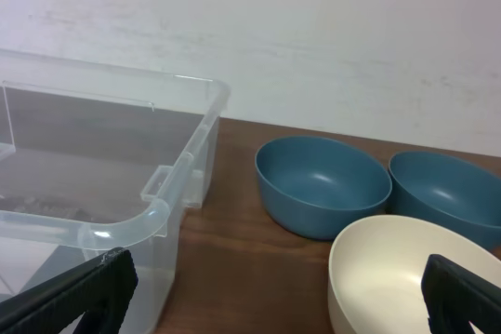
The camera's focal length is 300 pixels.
Prompt: Should you shift left or right to be lined up with the white dish at (x=385, y=245)?
Response: right

Prompt: Quick one: depth of the white dish at (x=385, y=245)? Measure in mm.
Response: 299 millimetres

Prompt: Before grasping the dark blue bowl at (x=325, y=185), does the gripper need to go left? Reply YES or NO.
Response: NO

Prompt: How far away along the pointing direction is the dark blue bowl at (x=325, y=185) from the gripper fingertips? Measure in mm.
Response: 321 millimetres

